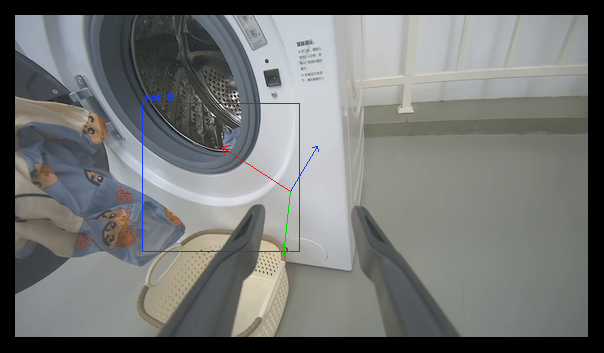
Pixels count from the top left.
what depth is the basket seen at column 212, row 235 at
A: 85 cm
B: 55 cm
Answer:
B: 55 cm
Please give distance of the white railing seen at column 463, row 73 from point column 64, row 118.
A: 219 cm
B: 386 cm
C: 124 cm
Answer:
C: 124 cm
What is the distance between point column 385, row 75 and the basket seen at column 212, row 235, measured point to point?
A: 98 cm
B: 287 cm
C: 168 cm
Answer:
A: 98 cm
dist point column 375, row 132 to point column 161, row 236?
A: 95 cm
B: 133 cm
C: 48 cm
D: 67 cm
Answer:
A: 95 cm
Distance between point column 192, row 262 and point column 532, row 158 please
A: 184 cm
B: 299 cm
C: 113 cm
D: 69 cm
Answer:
C: 113 cm
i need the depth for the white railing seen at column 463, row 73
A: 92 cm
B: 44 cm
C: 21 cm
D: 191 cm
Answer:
A: 92 cm
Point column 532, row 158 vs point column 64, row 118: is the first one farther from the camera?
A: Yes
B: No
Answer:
A: Yes
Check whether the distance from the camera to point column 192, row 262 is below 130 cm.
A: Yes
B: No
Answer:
A: Yes
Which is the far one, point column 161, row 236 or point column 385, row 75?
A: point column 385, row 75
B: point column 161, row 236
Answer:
A: point column 385, row 75
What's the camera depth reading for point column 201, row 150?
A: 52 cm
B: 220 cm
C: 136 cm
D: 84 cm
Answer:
A: 52 cm
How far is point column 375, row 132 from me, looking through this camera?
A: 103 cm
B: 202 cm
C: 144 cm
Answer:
A: 103 cm
